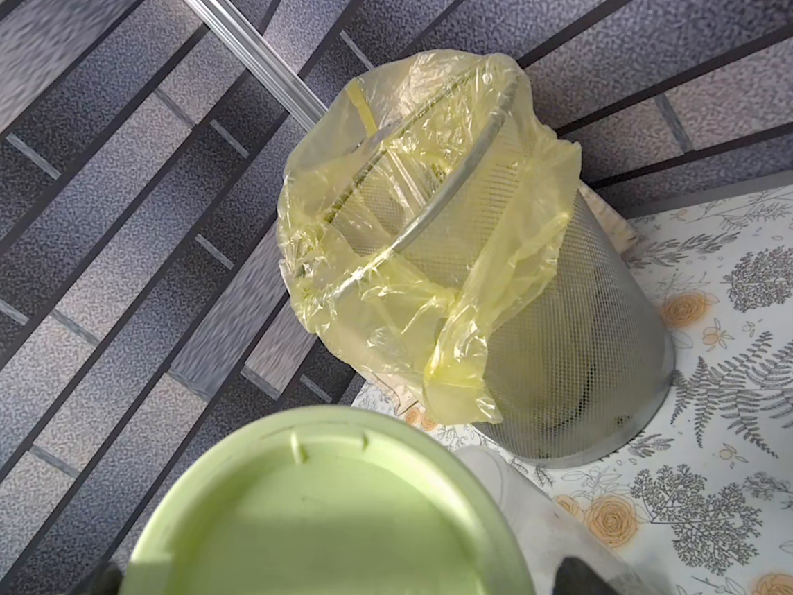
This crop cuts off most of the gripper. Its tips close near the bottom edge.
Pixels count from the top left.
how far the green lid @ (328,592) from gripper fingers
0.003m
